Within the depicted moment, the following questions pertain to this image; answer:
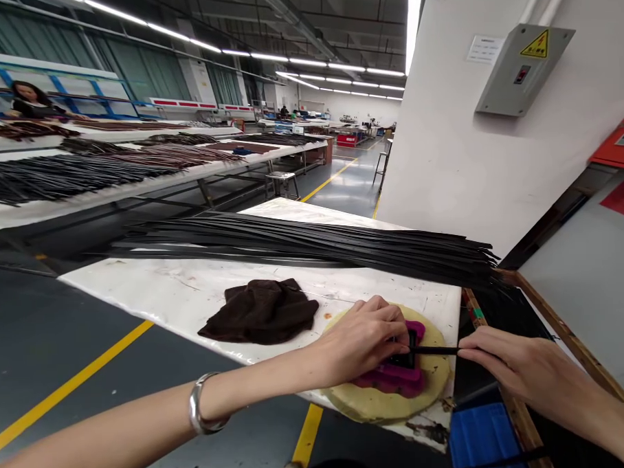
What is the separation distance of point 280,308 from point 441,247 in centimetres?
44.2

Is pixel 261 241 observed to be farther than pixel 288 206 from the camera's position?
No

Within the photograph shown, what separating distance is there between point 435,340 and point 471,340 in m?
0.12

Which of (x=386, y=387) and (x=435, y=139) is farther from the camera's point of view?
(x=435, y=139)

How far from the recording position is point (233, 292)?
488mm

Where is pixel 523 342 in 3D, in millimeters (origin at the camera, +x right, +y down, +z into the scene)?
(195, 137, 161)

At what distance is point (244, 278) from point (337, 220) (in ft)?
1.26

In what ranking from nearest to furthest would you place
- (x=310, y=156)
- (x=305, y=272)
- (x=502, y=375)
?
1. (x=502, y=375)
2. (x=305, y=272)
3. (x=310, y=156)

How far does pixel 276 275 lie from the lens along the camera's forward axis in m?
0.52

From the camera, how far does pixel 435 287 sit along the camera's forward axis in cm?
45.8

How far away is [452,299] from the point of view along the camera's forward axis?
417 mm

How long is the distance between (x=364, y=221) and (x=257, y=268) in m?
0.40

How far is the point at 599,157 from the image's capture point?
58.8cm

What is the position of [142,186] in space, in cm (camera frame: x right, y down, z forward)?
(-114.1, -44.3, 193.8)

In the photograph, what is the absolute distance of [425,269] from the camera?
1.606 feet

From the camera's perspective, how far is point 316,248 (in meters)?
0.58

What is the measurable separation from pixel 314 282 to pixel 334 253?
0.11 m

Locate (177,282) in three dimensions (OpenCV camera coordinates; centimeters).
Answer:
(-25.8, 13.1, 52.9)

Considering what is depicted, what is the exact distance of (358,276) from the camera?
1.643 ft

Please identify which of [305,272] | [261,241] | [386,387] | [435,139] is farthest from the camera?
[435,139]

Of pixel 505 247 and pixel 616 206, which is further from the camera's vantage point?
pixel 505 247

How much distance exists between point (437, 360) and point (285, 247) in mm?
442

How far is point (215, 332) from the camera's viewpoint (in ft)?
1.30
